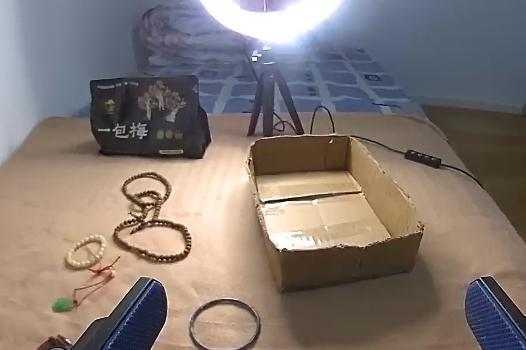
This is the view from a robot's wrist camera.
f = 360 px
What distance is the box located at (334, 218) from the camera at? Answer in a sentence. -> Seen from the camera, the box located at (334, 218) lies at a depth of 0.479 m.
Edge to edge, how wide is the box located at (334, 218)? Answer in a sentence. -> The width of the box located at (334, 218) is 0.195 m.
